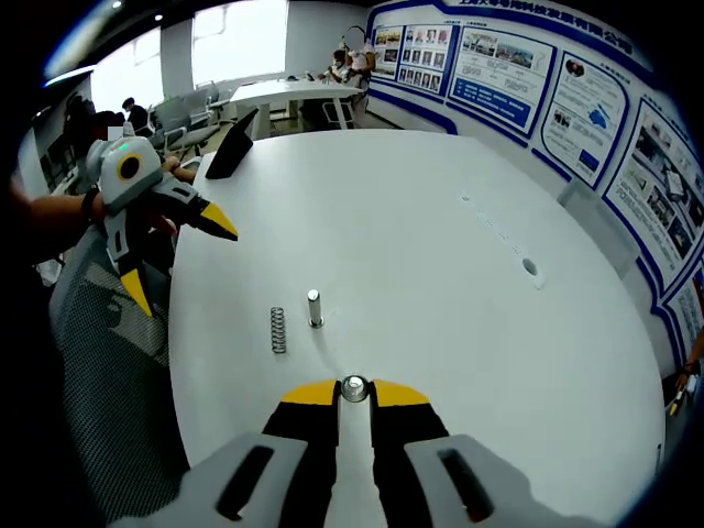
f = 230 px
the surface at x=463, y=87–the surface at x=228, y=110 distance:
390.4 cm
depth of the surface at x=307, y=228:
35.5 cm
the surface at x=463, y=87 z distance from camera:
177.5 cm
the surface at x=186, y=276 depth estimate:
27.4 cm
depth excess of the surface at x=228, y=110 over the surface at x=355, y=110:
96.5 cm
